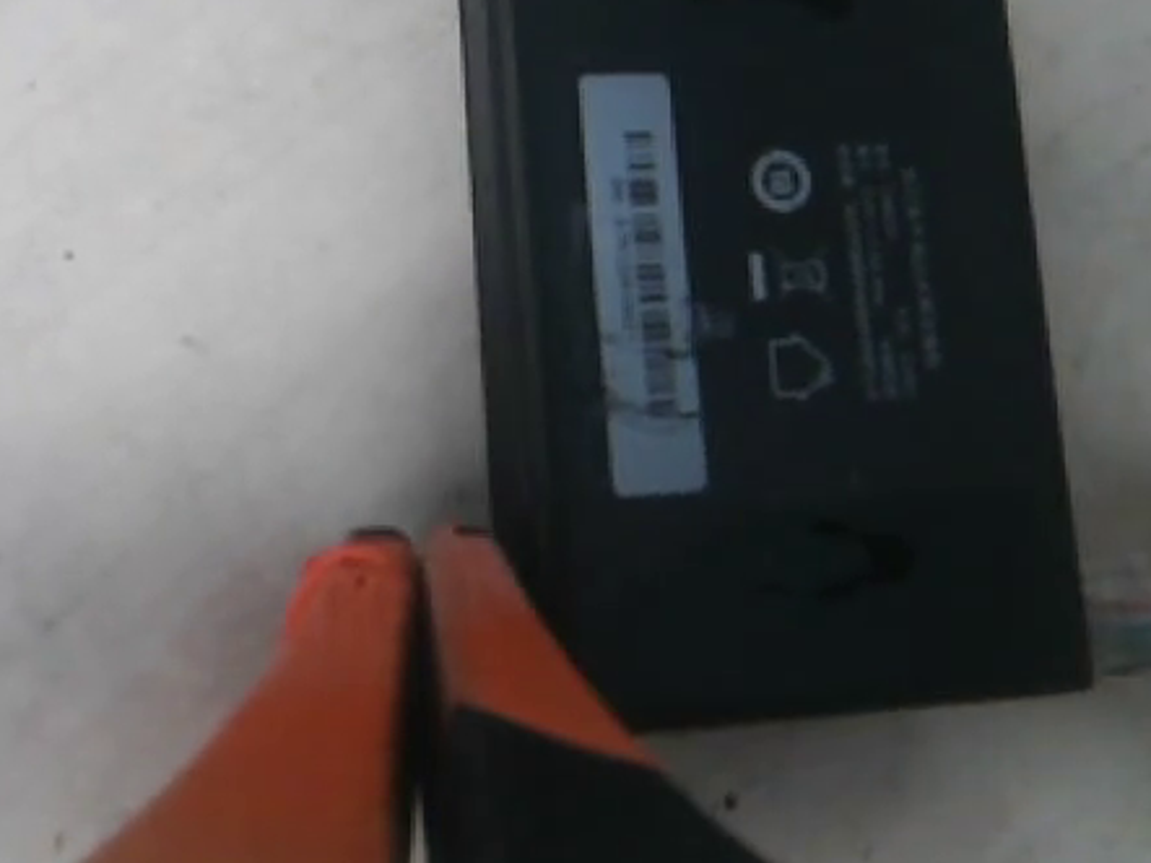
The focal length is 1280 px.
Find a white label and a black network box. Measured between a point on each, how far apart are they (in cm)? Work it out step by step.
White label: pixel (637, 245), depth: about 12.0 cm
Black network box: pixel (778, 443), depth: about 12.0 cm
Gap in the image plane: about 2.3 cm
Depth gap = 12.0 - 12.0 = 0.0 cm
Total distance = sqrt(gap in the image plane^2 + depth gap^2) = sqrt(2.3^2 + 0.0^2) = 2.3 cm
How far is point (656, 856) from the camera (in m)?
0.068
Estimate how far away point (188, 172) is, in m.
0.140
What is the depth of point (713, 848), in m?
0.069
